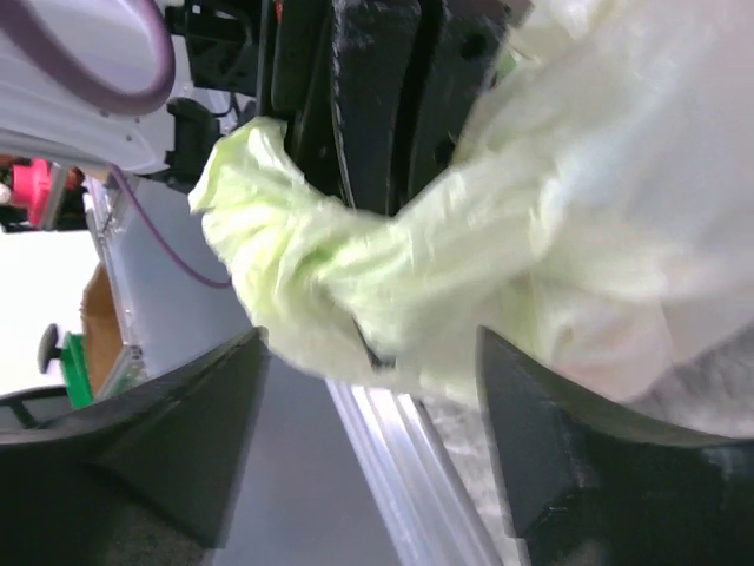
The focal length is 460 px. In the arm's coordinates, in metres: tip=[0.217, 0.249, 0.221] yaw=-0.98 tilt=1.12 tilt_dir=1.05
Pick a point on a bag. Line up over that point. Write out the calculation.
Bag: at (584, 229)
Where the gripper would land: (372, 337)
Error right in the picture ≈ 0.053 m
Error up in the picture ≈ 0.034 m
Picture right, in the arm's axes = (cos(yaw), sin(yaw)) = (cos(-0.98), sin(-0.98)) = (0.557, -0.830)
Picture up, in the arm's axes = (-sin(yaw), cos(yaw)) = (0.830, 0.557)
Move = error right × picture right + error up × picture up = 0.053 × (0.557, -0.830) + 0.034 × (0.830, 0.557) = (0.058, -0.025) m
New position = tip + move = (0.217, 0.249) + (0.058, -0.025) = (0.275, 0.224) m
Length of the move = √(0.058² + (-0.025)²) = 0.063 m
Lined up to begin with (within 0.02 m)? 0.063 ≥ 0.02, so no
